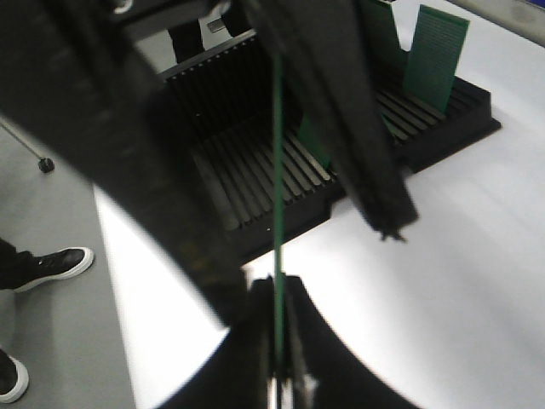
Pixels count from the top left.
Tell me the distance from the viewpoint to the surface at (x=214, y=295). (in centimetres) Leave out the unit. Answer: 9.0
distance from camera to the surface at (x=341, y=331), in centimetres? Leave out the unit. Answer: 30.3
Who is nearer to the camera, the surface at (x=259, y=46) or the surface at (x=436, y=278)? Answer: surface at (x=436, y=278)
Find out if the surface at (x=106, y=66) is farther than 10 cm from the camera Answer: nope
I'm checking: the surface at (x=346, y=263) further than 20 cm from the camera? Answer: yep
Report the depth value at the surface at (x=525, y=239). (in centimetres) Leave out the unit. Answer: 31.3
